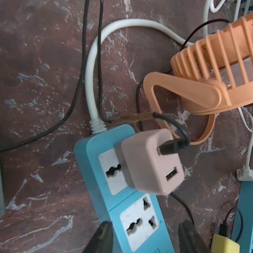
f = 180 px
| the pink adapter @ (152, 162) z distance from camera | 0.114 m |
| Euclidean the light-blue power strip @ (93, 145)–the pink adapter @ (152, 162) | 0.051 m |
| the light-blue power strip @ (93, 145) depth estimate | 0.141 m |
